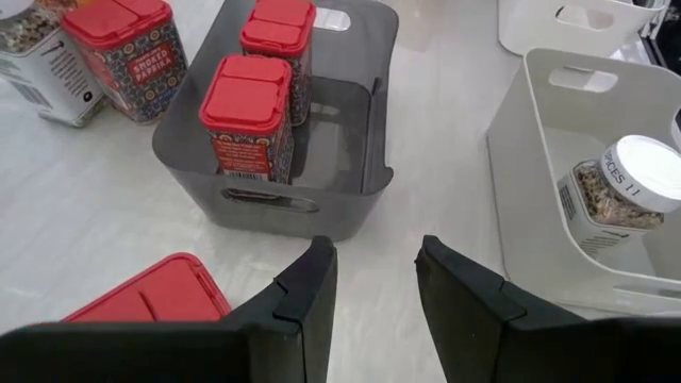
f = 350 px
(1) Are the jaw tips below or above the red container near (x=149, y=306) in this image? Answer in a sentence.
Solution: In the image, the jaw tips are above the red container near (x=149, y=306).
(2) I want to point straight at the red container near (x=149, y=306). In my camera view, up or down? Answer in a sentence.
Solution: Nudge it down.
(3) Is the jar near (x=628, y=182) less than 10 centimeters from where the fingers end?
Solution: No
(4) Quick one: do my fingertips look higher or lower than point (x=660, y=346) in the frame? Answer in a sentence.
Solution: In the frame, the fingertips appear higher than point (x=660, y=346).
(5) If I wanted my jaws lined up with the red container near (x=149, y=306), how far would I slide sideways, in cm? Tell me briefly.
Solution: Maybe 9.9 centimeters left.
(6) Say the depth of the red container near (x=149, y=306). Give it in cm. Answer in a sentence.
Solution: It's about 15.6 centimeters away.
